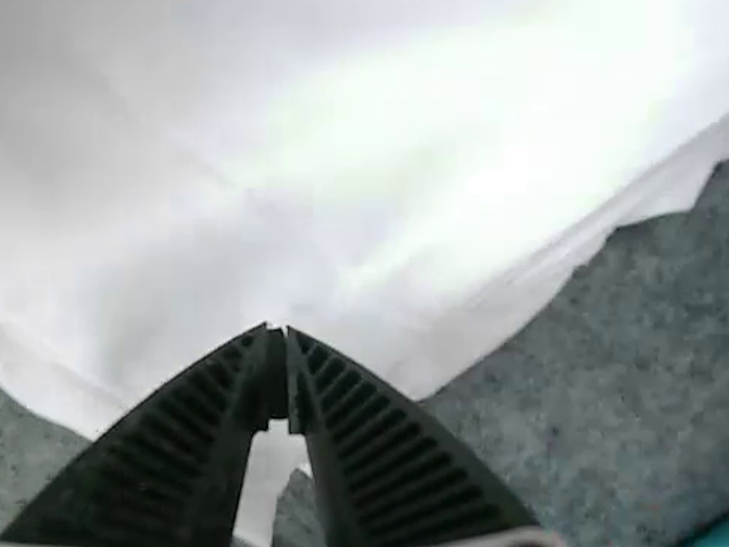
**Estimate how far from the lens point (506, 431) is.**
~0.171 m

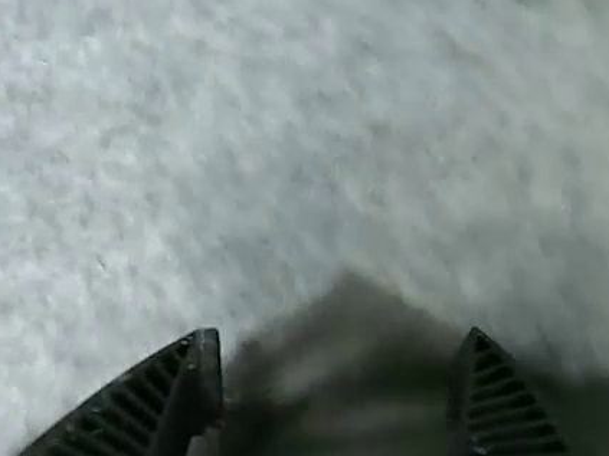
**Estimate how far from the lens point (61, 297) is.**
~0.129 m

